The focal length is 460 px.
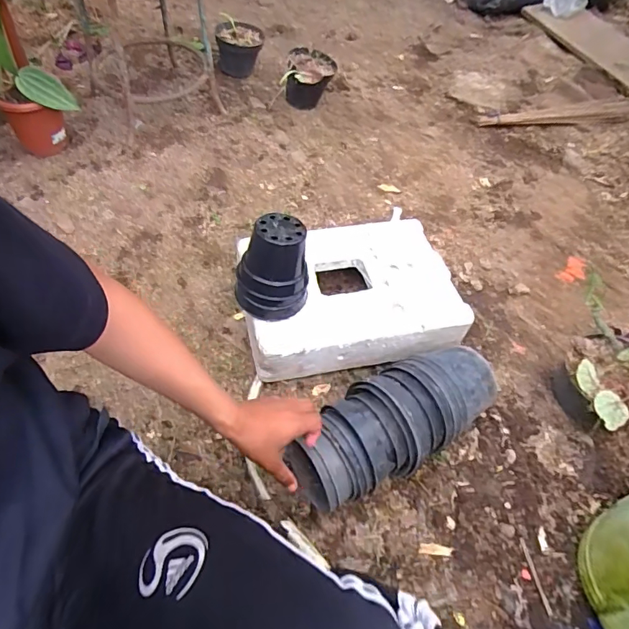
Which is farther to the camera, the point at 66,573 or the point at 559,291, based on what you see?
the point at 559,291

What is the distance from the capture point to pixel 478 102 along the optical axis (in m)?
1.46

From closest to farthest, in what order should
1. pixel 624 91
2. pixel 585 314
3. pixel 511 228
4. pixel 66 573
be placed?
pixel 66 573 < pixel 585 314 < pixel 511 228 < pixel 624 91

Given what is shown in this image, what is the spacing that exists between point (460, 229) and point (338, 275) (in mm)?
360

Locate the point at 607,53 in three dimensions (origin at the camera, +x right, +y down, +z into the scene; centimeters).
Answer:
(100.7, -90.6, 158.9)

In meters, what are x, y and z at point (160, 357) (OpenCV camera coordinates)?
(-0.163, 0.044, 0.475)

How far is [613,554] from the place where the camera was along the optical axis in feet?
2.33

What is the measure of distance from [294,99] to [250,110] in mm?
137

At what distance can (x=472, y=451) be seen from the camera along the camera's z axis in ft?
2.80

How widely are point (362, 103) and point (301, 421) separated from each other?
1.15 m

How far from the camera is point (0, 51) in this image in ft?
2.71

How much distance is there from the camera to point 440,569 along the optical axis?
73.4 cm

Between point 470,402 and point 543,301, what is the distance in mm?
391

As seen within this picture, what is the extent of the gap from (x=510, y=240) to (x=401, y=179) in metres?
0.31

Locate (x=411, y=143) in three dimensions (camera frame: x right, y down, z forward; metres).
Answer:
(0.279, -0.503, 1.319)

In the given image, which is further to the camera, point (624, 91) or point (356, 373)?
point (624, 91)

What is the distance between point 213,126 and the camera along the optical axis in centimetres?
118.6

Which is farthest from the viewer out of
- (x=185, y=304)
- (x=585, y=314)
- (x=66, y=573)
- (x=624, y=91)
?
(x=624, y=91)

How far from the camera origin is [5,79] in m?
0.89

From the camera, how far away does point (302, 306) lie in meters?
0.81

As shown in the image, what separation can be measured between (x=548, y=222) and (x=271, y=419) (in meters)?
0.96

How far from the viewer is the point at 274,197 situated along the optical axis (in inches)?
42.93

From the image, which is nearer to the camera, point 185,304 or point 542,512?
point 542,512
